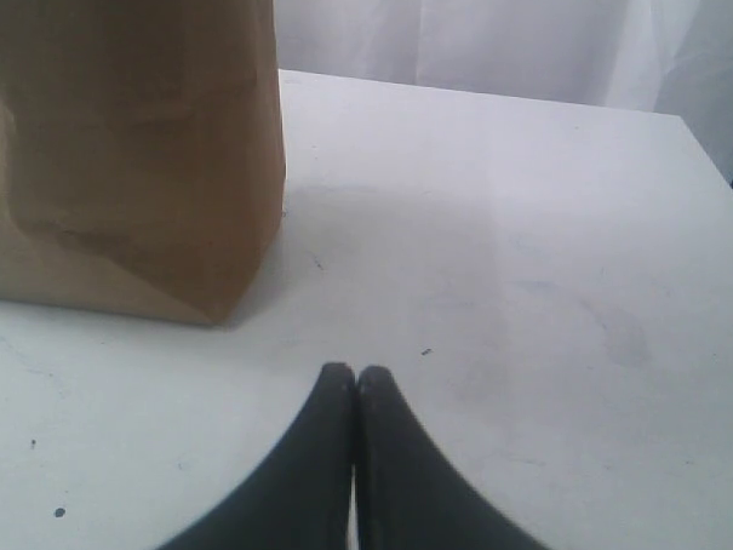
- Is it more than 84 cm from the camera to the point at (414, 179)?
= no
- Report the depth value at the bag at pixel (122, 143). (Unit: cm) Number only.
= 27.5
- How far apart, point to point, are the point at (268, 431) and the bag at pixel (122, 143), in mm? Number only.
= 158
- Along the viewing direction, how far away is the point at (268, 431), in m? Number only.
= 0.308
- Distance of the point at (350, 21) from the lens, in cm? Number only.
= 74.0
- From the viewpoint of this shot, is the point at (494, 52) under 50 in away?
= yes
